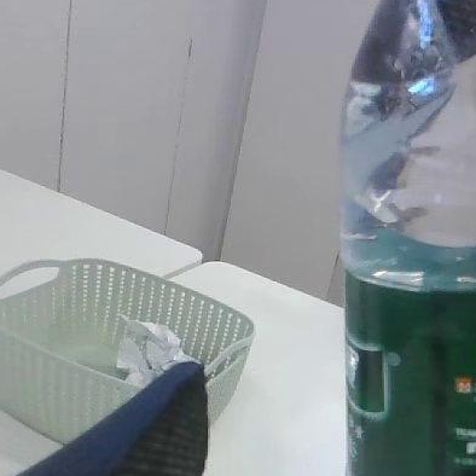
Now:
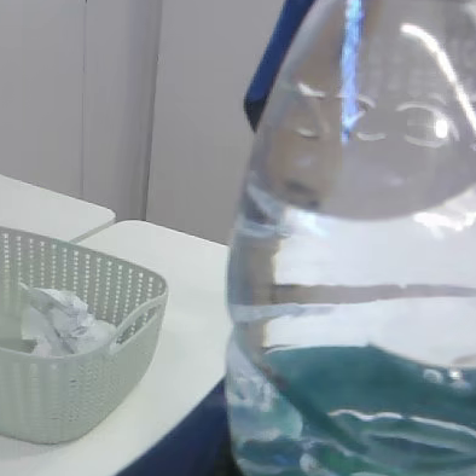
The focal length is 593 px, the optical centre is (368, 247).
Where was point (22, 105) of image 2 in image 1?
[121, 147]
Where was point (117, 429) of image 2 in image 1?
hidden
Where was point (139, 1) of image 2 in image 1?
[234, 58]
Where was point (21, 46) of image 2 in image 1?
[127, 94]
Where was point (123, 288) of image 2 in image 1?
[212, 326]
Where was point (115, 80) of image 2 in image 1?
[205, 128]
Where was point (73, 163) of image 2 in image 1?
[159, 202]
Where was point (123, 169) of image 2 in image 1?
[203, 211]
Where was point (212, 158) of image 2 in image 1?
[285, 205]
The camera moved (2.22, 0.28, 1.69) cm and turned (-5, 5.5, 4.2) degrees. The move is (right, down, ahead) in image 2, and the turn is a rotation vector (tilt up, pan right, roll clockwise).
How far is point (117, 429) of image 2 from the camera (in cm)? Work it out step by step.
Same point in image 1: hidden, so can't triangulate
Depth by eye ≈ 48.4 cm
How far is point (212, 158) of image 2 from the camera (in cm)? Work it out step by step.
Same point in image 1: (285, 205)
Lens distortion: small
Without the rotation = (285, 205) rotated by (5, -5.5, -4.2) degrees = (220, 160)
Disparity in x = 220 − 212 = 8 px, too small to triangulate
Depth by eye ≈ 195.5 cm
